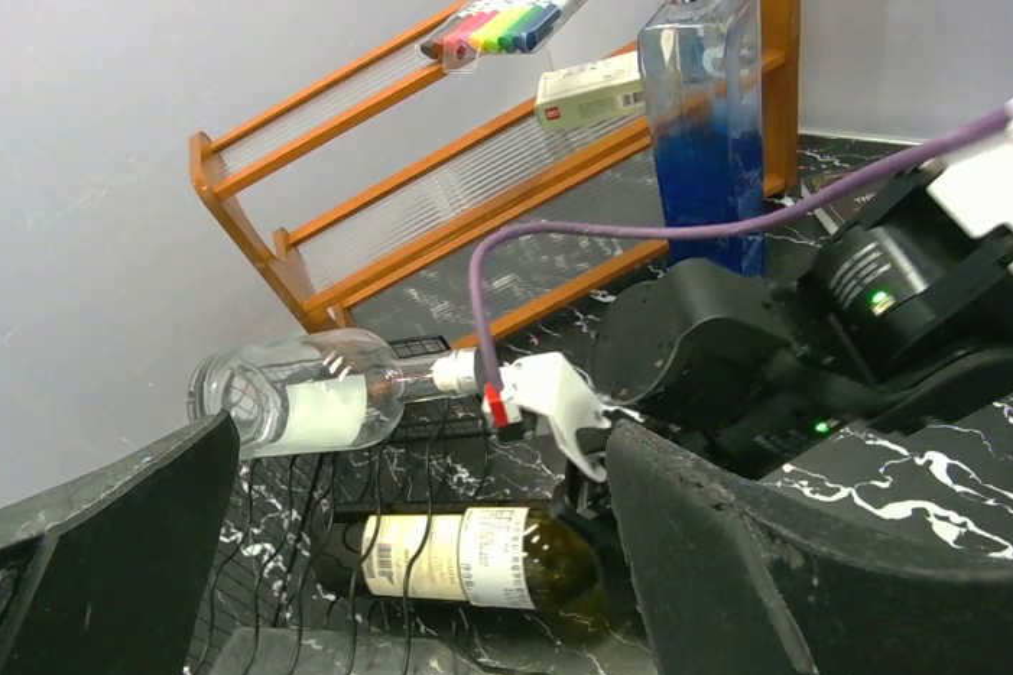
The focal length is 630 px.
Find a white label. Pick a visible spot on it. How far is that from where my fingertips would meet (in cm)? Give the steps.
Where the fingertips would meet: pixel (416, 427), depth ≈ 14.9 cm
White label: pixel (494, 526), depth ≈ 42.7 cm
Forward = object depth − fingertip depth = 42.7 − 14.9 = 27.8 cm
Right of the fingertips ≈ 4.9 cm
Down from the fingertips ≈ 10.1 cm
Distance = √(forward² + right² + down²) = √(27.8² + 4.9² + 10.1²) = 30.0 cm
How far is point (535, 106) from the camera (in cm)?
57.8
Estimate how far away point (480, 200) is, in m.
0.584
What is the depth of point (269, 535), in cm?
61.9
